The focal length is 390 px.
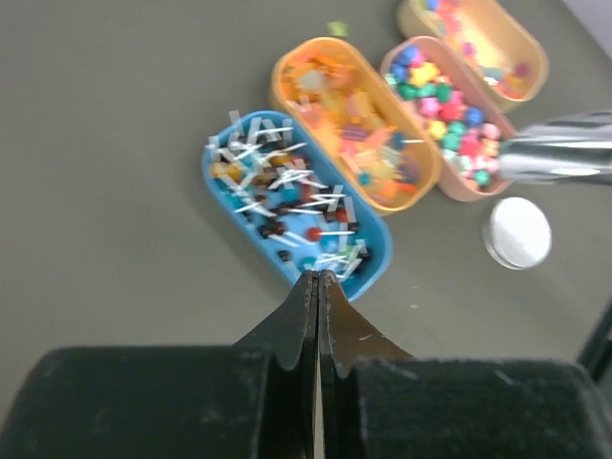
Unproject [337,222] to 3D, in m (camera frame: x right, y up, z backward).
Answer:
(0.032, 0.007, -0.394)

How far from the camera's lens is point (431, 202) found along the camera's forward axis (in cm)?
44.0

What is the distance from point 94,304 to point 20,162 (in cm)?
13.9

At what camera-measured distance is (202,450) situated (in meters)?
0.029

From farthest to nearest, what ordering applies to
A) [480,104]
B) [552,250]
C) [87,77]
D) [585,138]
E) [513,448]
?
[552,250] → [480,104] → [87,77] → [585,138] → [513,448]

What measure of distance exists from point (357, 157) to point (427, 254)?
0.130 metres

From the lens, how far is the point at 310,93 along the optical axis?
0.394 meters

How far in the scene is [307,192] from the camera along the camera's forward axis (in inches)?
15.18

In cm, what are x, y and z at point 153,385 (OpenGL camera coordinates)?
(-1.3, -1.3, -3.3)

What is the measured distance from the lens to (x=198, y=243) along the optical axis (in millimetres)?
366

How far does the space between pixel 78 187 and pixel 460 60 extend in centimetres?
41.5

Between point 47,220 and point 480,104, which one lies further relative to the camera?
point 480,104

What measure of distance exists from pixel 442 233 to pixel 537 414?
0.428m

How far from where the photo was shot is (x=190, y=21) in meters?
0.406

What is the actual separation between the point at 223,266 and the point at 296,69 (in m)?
0.206

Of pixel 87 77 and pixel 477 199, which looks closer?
pixel 87 77

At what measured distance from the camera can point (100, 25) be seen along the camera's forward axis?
0.382 metres

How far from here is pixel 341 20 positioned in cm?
45.5

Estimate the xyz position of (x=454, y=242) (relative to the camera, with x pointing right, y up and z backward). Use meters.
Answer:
(0.169, -0.014, -0.438)

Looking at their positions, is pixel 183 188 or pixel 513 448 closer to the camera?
pixel 513 448

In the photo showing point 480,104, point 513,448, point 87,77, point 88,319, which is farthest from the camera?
point 480,104

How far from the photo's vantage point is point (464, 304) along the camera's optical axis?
42.6cm

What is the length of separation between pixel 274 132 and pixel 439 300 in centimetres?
24.7
